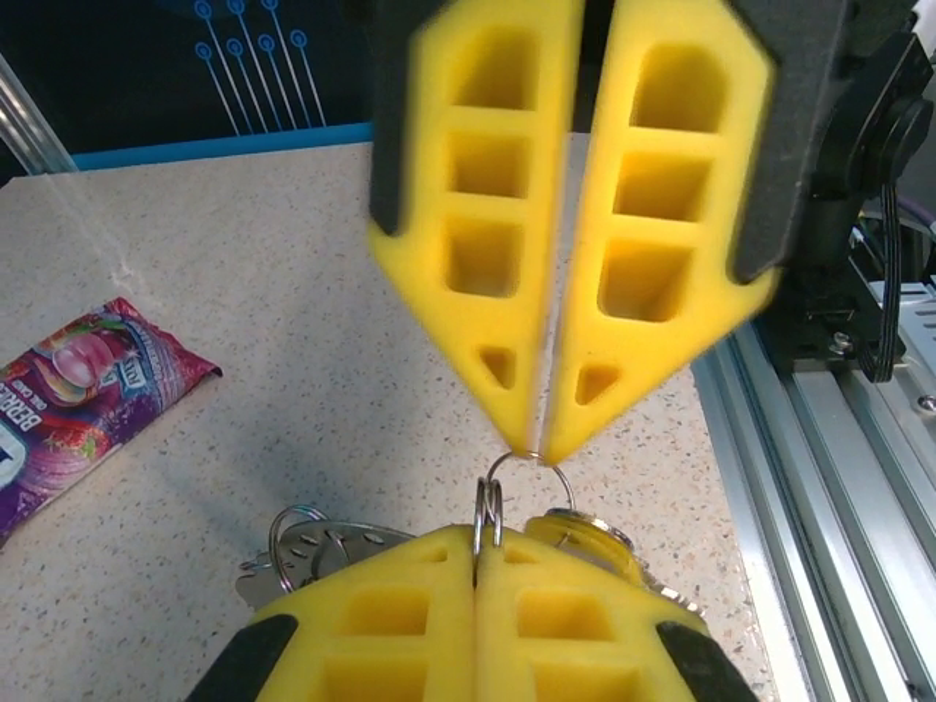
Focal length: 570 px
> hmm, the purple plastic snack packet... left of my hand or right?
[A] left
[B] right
A
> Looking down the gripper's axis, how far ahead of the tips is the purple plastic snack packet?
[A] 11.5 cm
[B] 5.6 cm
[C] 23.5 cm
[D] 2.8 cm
C
